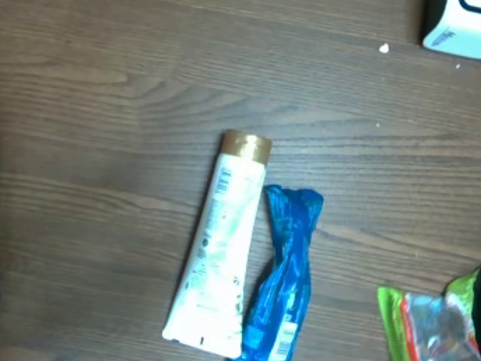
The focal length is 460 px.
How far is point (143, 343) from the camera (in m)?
0.445
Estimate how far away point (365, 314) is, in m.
0.467
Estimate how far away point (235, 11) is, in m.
0.510
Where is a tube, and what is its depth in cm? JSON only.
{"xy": [203, 325], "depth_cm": 43.3}
